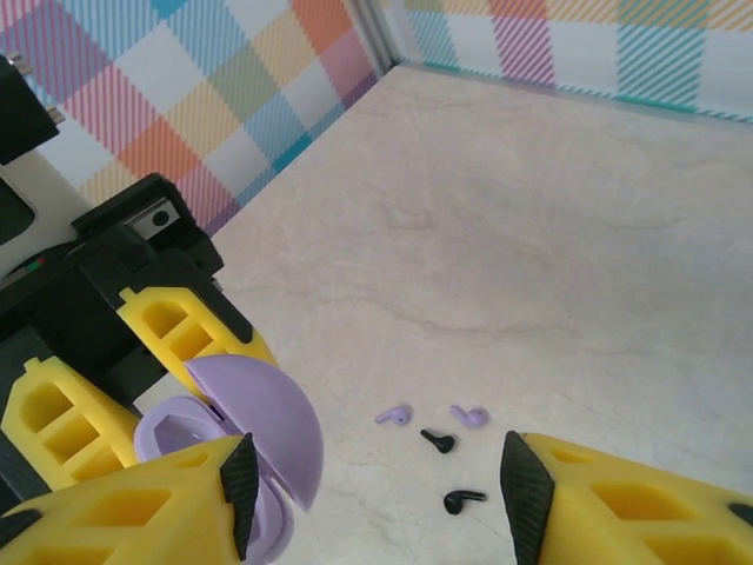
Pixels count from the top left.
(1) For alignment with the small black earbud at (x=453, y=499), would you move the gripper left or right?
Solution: Right!
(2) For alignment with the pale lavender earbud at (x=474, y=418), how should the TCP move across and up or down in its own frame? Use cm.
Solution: Go 8.4 cm right and 19.9 cm down.
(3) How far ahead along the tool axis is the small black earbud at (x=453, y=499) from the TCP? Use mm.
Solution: Something like 182 mm.
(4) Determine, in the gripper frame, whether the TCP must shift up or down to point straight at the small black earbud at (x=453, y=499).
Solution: The gripper should go down.
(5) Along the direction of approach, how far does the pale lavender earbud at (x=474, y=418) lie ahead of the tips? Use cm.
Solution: Still 23.0 cm.
